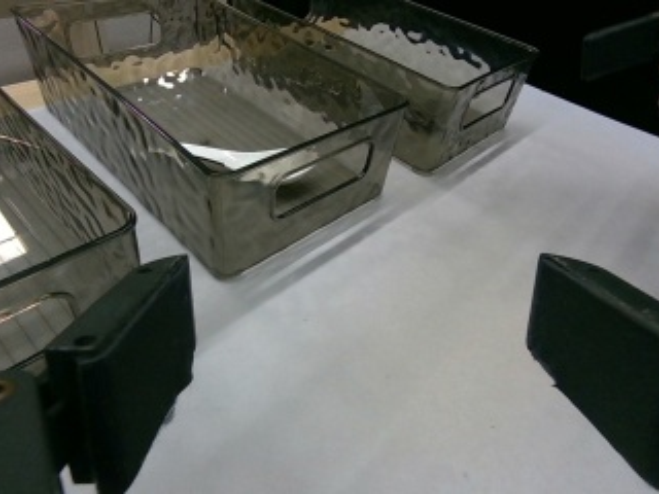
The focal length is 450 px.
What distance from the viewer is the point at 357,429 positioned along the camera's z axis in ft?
0.682

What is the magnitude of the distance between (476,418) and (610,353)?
0.529 feet

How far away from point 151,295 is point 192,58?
428 mm

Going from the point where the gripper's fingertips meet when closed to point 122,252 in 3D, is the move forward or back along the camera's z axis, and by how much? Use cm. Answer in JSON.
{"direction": "forward", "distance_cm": 6.7}

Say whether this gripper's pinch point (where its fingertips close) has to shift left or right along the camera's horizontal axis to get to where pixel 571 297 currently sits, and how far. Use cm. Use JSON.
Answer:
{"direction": "right", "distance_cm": 3.6}

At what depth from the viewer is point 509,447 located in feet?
0.691

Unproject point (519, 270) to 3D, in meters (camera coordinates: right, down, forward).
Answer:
(0.129, 0.016, 0.302)

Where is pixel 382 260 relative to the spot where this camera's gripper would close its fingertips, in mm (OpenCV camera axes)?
(25, 1, 177)

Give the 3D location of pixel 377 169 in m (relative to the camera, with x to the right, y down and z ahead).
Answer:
(0.034, -0.054, 0.313)

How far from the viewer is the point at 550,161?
1.368ft

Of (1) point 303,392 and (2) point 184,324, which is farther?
(1) point 303,392

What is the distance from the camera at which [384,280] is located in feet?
0.912

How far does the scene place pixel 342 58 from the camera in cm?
36.8

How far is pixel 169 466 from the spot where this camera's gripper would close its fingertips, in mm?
134

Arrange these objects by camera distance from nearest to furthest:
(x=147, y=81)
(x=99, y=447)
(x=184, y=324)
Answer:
1. (x=99, y=447)
2. (x=184, y=324)
3. (x=147, y=81)

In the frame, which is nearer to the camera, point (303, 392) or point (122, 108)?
point (303, 392)

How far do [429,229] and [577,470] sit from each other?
169 mm

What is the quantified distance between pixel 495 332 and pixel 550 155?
24.4 cm

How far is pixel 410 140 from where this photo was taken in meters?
0.362

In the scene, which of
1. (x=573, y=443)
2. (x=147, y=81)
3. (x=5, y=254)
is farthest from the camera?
(x=147, y=81)

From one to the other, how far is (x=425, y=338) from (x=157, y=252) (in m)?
0.167

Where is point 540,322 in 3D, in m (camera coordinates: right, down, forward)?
(0.043, 0.015, 0.091)

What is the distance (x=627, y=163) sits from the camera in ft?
1.427

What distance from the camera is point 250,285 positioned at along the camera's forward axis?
0.262 meters

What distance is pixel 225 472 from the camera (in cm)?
18.7

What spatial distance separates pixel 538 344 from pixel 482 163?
1.087 feet

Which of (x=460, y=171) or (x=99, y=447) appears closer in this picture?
(x=99, y=447)
